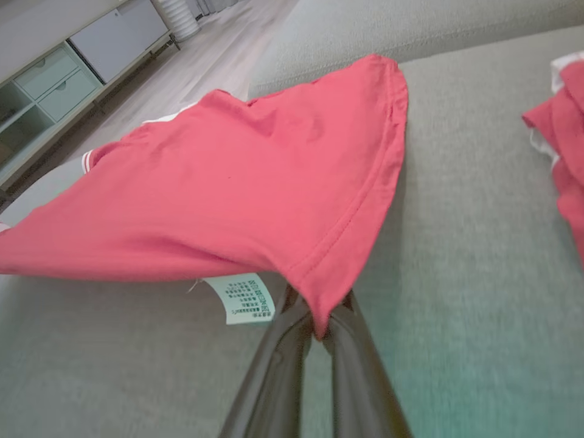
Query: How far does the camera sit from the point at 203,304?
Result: 7.5 inches
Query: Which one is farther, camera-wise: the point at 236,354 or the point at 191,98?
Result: the point at 191,98
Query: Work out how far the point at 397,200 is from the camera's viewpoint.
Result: 7.1 inches
